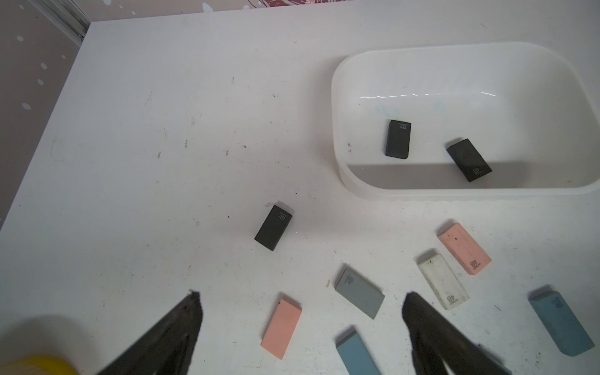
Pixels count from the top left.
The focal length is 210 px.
The blue eraser at (544, 303) and the salmon eraser at (467, 252) differ in distance from the gripper's fingertips, and the closer object is the salmon eraser.
The vertical direction in the picture that takes the black eraser at (473, 167) to the salmon eraser at (467, 252) is down.
On the horizontal axis of the image, the black eraser at (473, 167) is positioned relative to the gripper on the right.
